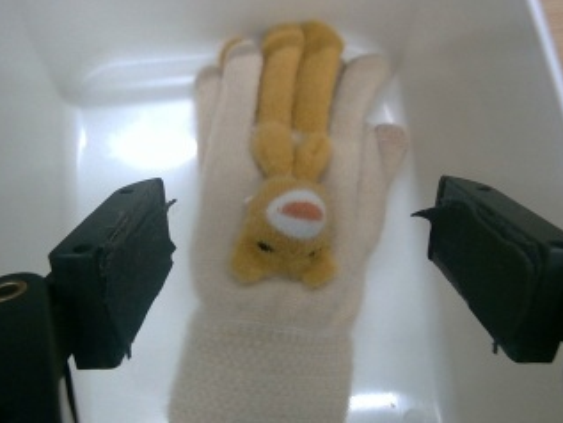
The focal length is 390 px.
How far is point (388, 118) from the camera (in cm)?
23.2
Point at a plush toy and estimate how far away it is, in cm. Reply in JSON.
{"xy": [286, 231], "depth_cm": 18.2}
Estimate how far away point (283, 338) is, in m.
0.181
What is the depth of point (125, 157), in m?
0.205
